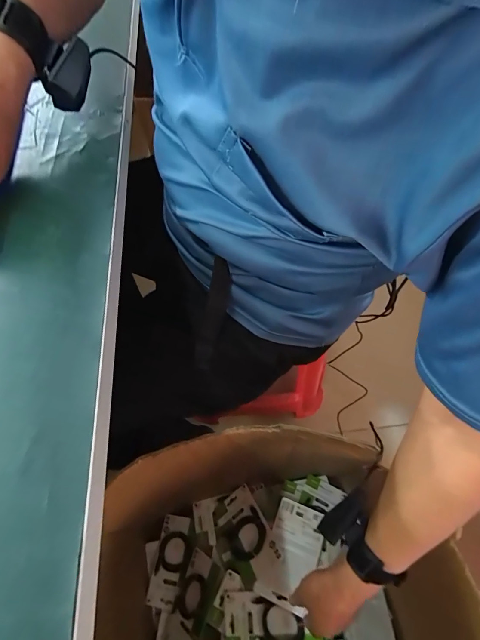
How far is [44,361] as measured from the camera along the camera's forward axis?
74.3cm

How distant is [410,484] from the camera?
0.313 metres

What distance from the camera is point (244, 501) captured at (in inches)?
28.41

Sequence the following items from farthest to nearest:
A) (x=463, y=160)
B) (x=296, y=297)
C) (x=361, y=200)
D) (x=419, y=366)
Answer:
(x=296, y=297) > (x=419, y=366) > (x=361, y=200) > (x=463, y=160)

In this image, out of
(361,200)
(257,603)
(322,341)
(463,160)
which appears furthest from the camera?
(257,603)

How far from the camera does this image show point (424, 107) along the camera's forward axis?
15.7 cm

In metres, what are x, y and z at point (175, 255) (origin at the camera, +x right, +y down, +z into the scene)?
(-0.086, -0.084, 0.443)

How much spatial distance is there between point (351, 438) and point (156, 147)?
0.796 metres

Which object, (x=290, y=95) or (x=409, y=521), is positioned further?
(x=409, y=521)

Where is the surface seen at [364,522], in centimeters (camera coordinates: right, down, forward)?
(14.7, 24.0, 37.1)

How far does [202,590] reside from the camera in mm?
626

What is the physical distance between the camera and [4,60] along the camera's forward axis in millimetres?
310

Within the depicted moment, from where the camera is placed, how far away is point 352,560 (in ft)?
1.167

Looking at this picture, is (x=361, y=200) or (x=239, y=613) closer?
(x=361, y=200)

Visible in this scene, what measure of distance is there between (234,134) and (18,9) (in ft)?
0.920

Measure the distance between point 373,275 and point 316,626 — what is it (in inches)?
17.84

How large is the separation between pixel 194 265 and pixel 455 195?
30.5 centimetres

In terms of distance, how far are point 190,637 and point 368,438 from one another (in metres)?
0.595

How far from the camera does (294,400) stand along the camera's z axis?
0.844m

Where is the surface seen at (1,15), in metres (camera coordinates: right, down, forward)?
(-0.210, -0.265, 0.307)

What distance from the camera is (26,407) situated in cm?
71.7

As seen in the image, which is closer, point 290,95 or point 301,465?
point 290,95

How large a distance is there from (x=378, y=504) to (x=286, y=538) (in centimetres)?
37.7
